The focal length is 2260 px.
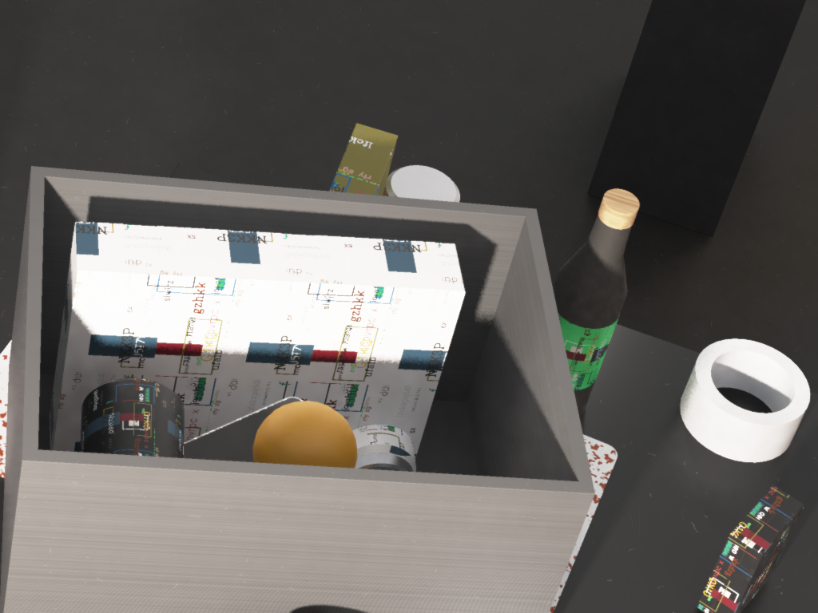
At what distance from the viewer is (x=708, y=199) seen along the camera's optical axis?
342.2 centimetres

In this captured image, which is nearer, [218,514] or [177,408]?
[218,514]

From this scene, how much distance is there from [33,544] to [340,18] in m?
2.207

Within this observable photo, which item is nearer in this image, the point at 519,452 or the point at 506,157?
the point at 519,452

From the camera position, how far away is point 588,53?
3.752 m

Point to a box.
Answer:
(256, 323)

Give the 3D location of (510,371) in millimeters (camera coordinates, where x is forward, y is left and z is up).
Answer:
(1809, -81, -52)

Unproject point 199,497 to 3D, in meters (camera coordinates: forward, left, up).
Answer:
(1.558, 0.144, -0.132)

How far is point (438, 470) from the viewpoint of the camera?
188.1 centimetres

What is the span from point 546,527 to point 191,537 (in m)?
0.253

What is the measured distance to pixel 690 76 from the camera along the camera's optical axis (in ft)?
10.800

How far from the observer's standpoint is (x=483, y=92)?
361.9cm

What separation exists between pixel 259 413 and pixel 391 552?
0.187 metres

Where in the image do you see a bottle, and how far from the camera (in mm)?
(594, 291), 1857 mm

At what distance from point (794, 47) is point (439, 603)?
2.400 m

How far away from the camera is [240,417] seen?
1786 mm

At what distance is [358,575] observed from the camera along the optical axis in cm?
163.5

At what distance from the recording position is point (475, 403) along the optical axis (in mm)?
1916

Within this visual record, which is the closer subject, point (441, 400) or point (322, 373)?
point (322, 373)
